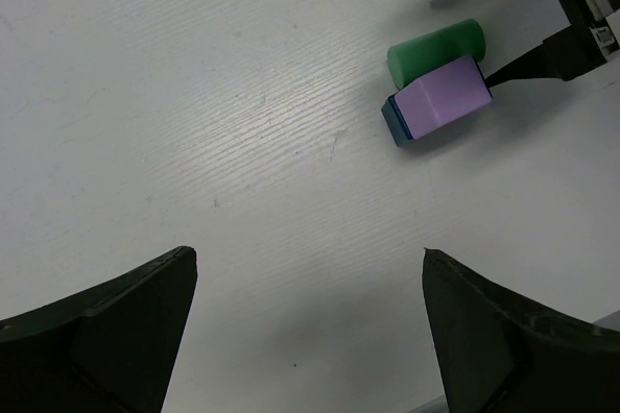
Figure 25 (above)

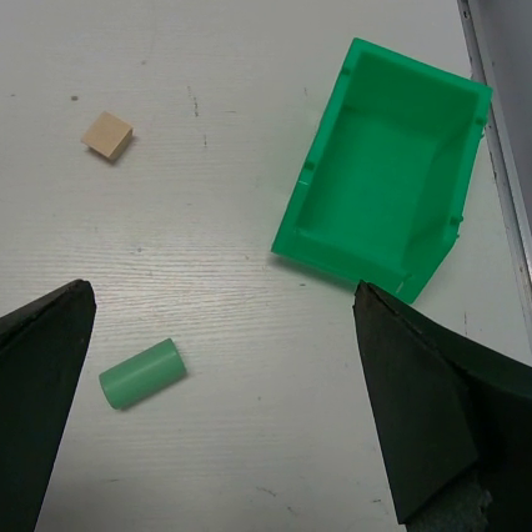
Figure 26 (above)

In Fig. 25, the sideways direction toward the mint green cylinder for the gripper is right.
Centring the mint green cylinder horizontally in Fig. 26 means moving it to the right.
